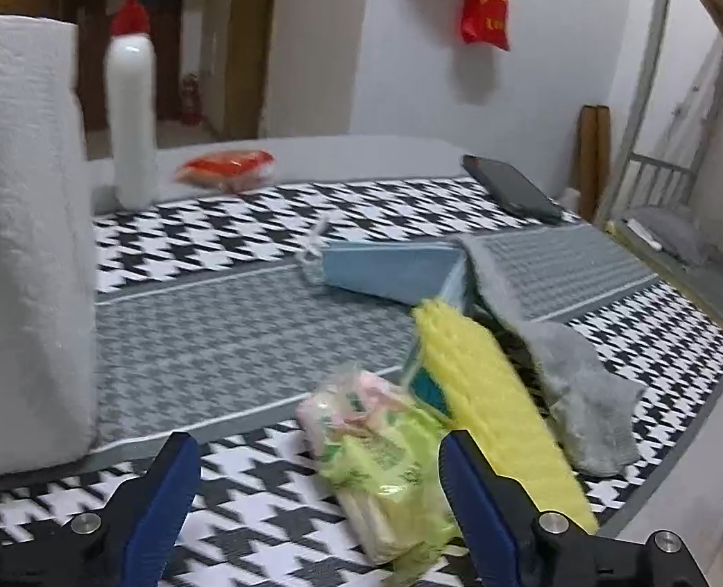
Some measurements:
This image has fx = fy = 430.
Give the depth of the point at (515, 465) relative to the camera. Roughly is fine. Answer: 0.13 meters.
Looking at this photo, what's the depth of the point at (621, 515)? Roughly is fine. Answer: 0.16 meters.
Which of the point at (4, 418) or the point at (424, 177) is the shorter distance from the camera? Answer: The point at (4, 418).
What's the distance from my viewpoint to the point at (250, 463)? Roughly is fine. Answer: 0.16 meters.
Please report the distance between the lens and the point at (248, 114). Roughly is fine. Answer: 2.60 meters.
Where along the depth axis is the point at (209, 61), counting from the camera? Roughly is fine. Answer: 2.81 meters.
